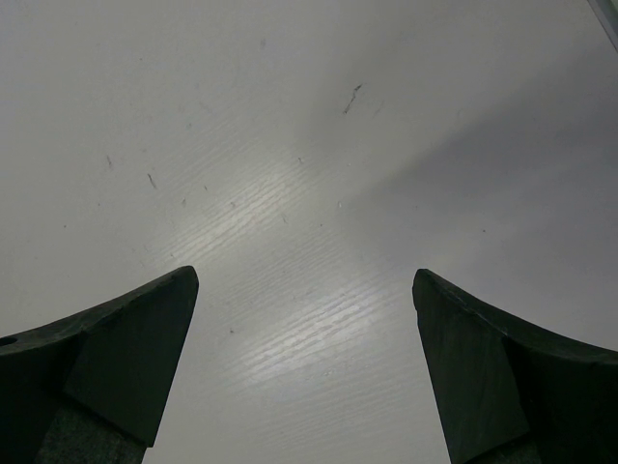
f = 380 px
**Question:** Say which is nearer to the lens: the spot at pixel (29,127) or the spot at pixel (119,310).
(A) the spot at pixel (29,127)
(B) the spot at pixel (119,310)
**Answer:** (B)

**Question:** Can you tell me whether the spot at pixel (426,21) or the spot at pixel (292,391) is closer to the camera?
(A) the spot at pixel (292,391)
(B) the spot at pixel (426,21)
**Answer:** (B)

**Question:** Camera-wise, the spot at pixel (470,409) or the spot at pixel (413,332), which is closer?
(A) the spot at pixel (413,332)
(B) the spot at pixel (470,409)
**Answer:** (B)

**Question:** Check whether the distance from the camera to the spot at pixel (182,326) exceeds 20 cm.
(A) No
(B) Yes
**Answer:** (A)

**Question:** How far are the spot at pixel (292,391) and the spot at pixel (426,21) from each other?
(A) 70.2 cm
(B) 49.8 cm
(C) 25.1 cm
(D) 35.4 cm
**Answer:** (C)

